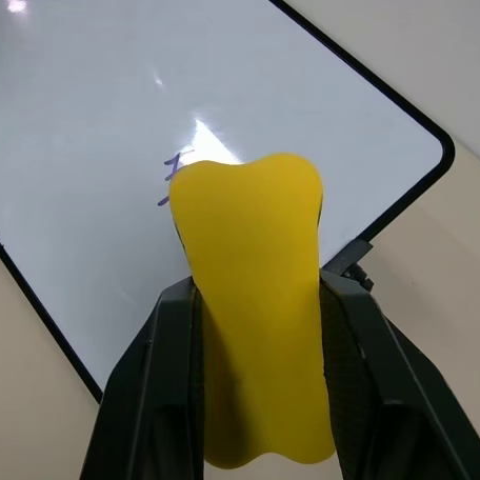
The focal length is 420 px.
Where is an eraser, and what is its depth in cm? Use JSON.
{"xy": [255, 305], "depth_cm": 8.9}
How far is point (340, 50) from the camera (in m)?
0.206
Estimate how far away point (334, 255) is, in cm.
18.6
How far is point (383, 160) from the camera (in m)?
0.191
